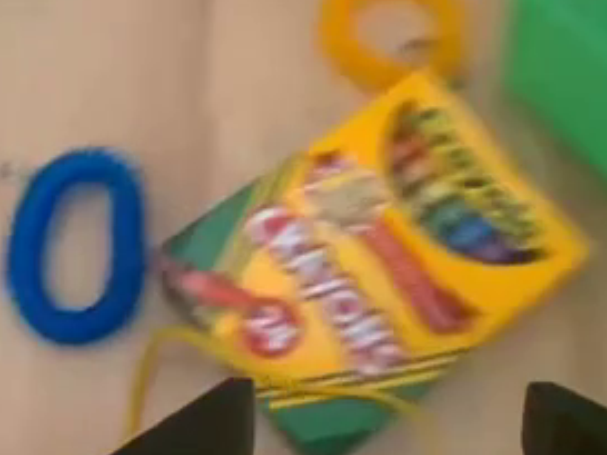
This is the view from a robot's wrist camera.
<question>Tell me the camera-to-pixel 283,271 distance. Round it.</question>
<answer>8 inches</answer>
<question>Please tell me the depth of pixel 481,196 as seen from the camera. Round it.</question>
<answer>8 inches</answer>
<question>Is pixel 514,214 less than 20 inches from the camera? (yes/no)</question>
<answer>Yes</answer>
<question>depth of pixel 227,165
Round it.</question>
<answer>9 inches</answer>
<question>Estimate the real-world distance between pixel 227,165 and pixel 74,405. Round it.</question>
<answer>3 inches</answer>
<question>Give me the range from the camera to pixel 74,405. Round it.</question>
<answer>8 inches</answer>
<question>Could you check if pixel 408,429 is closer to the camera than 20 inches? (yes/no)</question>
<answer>Yes</answer>
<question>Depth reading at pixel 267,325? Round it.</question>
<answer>7 inches</answer>
